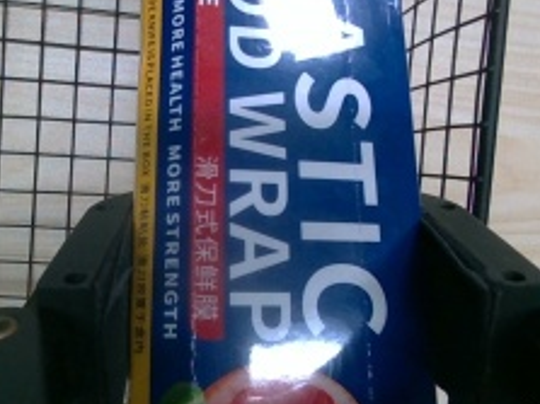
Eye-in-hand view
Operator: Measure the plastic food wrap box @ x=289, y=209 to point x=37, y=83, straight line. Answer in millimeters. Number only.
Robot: 137
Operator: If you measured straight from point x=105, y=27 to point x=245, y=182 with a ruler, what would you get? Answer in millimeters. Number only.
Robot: 130
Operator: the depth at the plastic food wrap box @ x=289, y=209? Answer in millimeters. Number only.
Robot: 79
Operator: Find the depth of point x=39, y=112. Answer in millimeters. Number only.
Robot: 179
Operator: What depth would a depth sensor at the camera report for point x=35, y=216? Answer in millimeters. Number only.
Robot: 182
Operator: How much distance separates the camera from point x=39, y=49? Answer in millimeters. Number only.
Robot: 177
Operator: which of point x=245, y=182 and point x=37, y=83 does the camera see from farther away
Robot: point x=37, y=83
